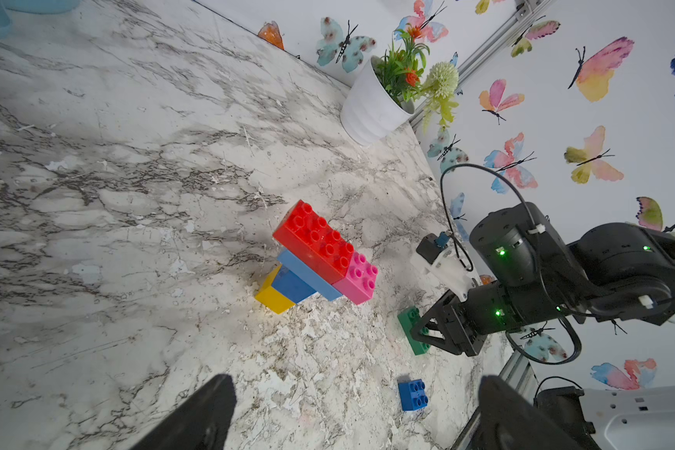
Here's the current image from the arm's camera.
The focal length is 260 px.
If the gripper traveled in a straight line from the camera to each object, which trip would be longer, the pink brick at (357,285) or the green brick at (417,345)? the green brick
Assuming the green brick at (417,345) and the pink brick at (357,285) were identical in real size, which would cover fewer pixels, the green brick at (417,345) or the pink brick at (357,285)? the green brick
